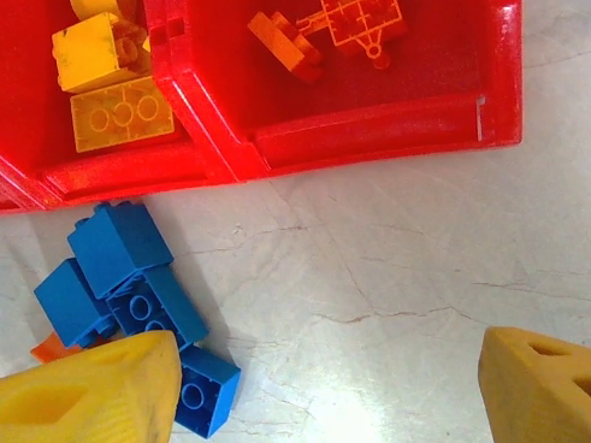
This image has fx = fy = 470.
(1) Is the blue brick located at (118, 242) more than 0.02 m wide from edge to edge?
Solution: yep
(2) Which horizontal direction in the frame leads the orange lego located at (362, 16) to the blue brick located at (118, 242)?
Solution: left
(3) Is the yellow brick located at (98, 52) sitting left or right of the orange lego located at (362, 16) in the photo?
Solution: left
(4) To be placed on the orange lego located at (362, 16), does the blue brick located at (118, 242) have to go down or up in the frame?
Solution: up
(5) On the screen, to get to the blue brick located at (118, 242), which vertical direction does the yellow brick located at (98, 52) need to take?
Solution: down
